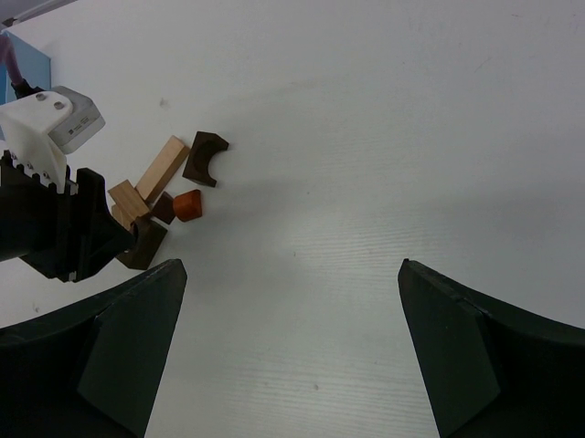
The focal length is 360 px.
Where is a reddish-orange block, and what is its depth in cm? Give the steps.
Pixel: (187, 209)
Edges: (174, 211), (201, 202)
Apparent size = sqrt((201 - 174)^2 + (211 - 202)^2) = 28 px
Real size: about 3.4 cm
Distance = focal length * real size / apparent size = 360 * 3.4 / 28 = 43.7 cm
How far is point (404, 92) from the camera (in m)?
0.369
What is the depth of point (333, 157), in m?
0.386
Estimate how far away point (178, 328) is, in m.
0.419
